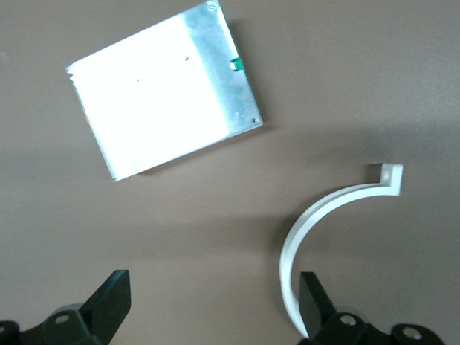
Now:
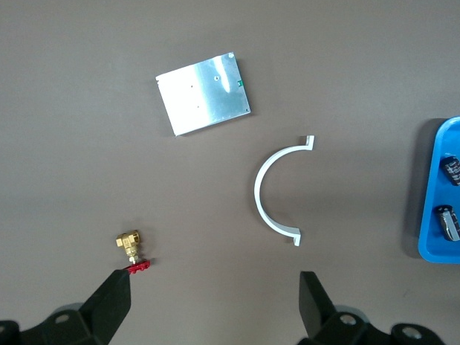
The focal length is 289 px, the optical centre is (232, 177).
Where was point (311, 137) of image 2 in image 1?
[396, 168]
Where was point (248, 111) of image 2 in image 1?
[258, 122]
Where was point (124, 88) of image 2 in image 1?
[33, 94]
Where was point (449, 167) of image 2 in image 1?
out of view
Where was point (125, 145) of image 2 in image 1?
[47, 195]
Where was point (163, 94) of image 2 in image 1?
[84, 101]
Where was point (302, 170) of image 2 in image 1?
[375, 231]
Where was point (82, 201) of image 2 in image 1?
out of view
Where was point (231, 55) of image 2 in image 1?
[213, 6]
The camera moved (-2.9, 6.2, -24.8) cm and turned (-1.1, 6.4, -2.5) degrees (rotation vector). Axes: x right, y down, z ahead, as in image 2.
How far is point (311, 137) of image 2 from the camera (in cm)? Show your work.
Match in image 1: (396, 168)
Lens distortion: small
Corrected for the turn = (396, 168) rotated by (1.1, -6.4, 2.5) degrees = (356, 169)
Parallax in x = 356 - 311 = 45 px
Pixels from centre = 356 - 232 = 124 px
Depth = (focal length * move right - pixels from centre * move ahead) / parallax = (289 * (-2.9) - 124 * (-24.8)) / 45 = (-838.1 - (-3075.2)) / 45 = 2237.1 / 45 = 49.7 cm
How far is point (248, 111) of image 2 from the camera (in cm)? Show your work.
Match in image 1: (258, 122)
Lens distortion: small
Corrected for the turn = (258, 122) rotated by (1.1, -6.4, 2.5) degrees = (228, 117)
Parallax in x = 228 - 248 = -20 px
Pixels from centre = 228 - 232 = -4 px
Depth = (focal length * move right - pixels from centre * move ahead) / parallax = (289 * (-2.9) - (-4) * (-24.8)) / (-20) = (-838.1 - 99.2) / (-20) = -937.3 / (-20) = 46.9 cm
